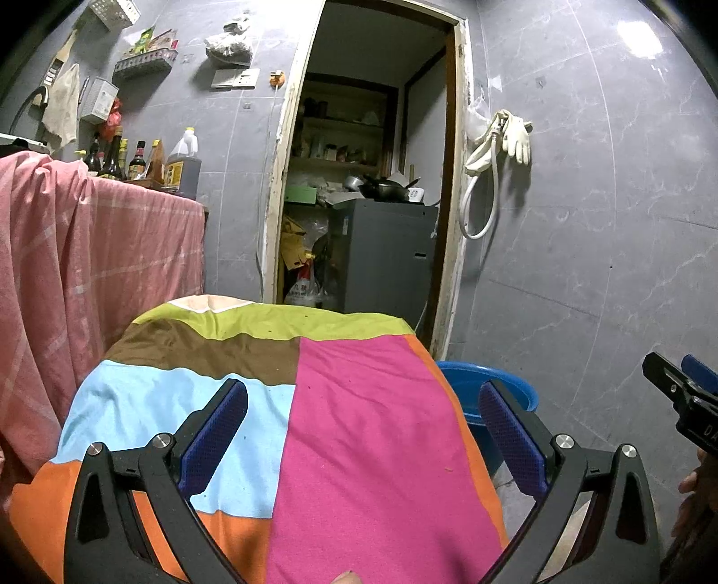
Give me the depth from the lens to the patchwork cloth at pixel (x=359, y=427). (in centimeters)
about 23.1 cm
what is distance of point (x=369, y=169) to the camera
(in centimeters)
about 210.1 cm
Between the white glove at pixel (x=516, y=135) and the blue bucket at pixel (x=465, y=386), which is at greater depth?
the white glove
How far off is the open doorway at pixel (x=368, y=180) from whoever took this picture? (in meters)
about 1.506 m
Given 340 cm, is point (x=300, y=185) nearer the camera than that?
yes
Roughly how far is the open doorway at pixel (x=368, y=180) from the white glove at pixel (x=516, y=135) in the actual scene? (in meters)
about 0.948 m
